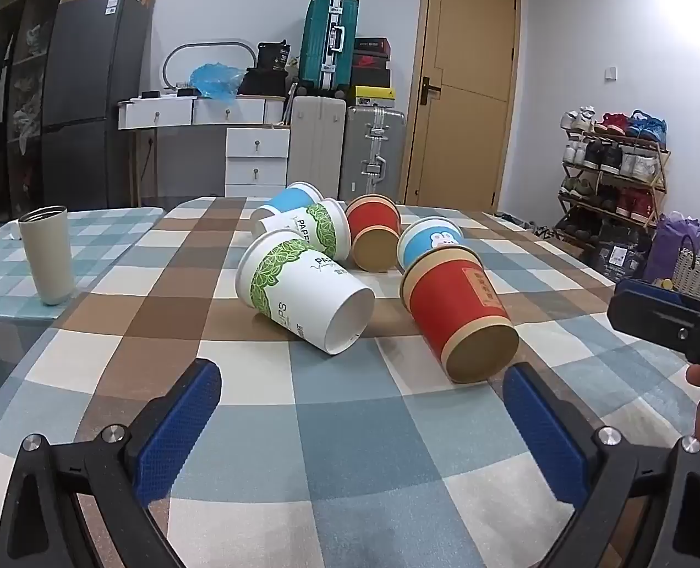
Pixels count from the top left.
**Can you tell me which is farther away, the spot at pixel (432,400) or the spot at pixel (175,86)?**
The spot at pixel (175,86).

**Depth to the spot at pixel (414,169), please. No need to be exact.**
About 2.7 meters.

**Range to the spot at pixel (393,450)? No need to be exact.**
About 0.2 meters.

